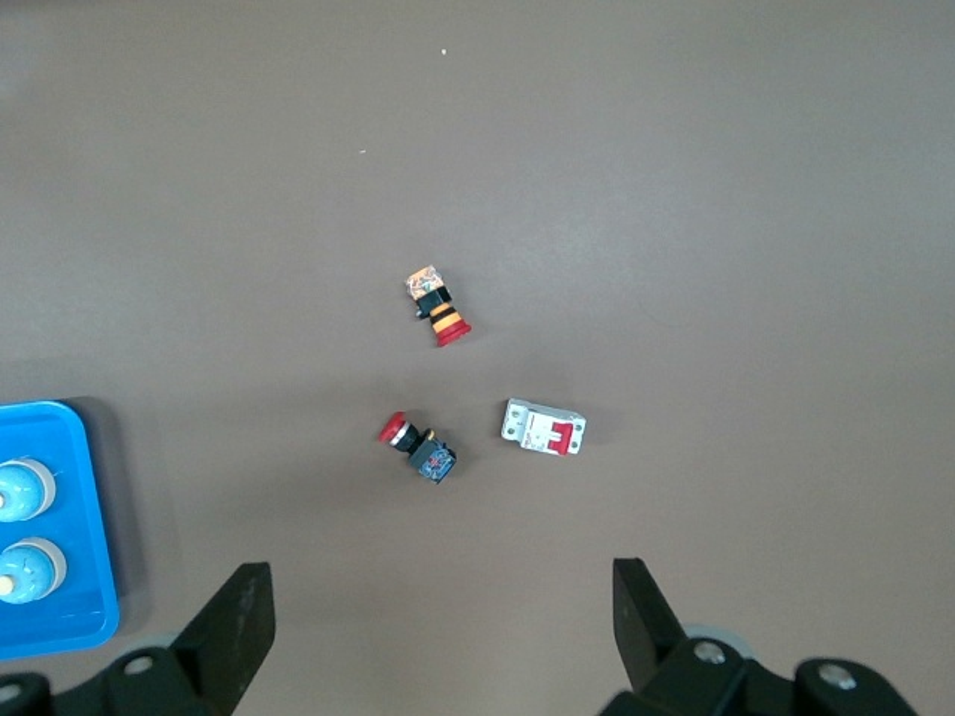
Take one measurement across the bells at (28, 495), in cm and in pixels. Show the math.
Real size: about 6.0 cm
Edge pixels: (28, 460), (28, 519)
Size in the image = 519 - 460 = 59 px
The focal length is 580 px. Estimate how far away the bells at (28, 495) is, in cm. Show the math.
Distance = focal length * real size / size in the image = 580 * 6.0 / 59 = 59.0 cm
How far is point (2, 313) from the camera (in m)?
0.591
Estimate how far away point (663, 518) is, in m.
0.623
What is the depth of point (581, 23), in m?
0.570
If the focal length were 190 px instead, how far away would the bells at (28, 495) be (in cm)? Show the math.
Distance = focal length * real size / size in the image = 190 * 6.0 / 59 = 19.3 cm
